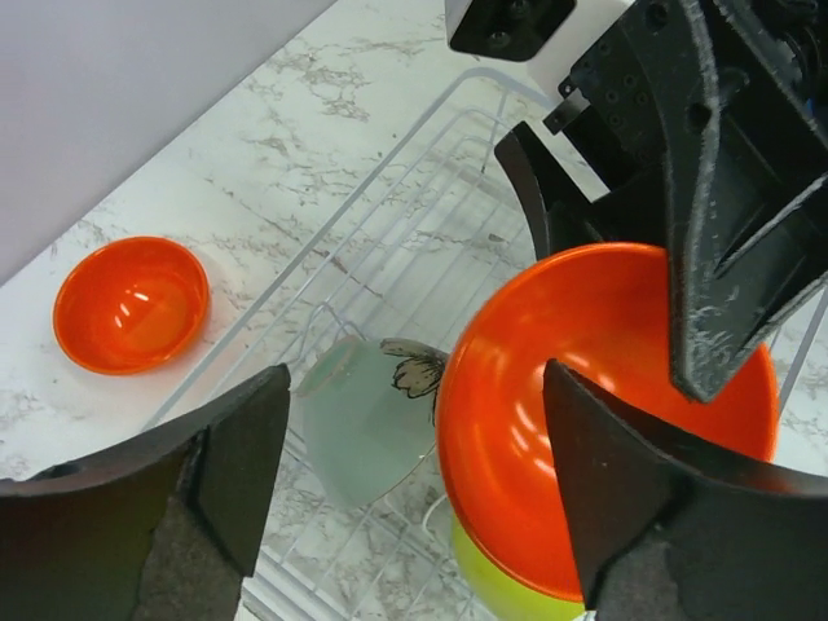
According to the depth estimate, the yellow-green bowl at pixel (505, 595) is 27.4 cm from the camera.
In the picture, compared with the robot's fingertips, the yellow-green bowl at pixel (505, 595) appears lower.
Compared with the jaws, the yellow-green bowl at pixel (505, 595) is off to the right.
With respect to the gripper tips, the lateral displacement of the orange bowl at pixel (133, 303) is 22.8 cm to the left.
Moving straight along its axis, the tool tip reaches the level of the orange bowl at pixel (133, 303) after 18.2 cm.
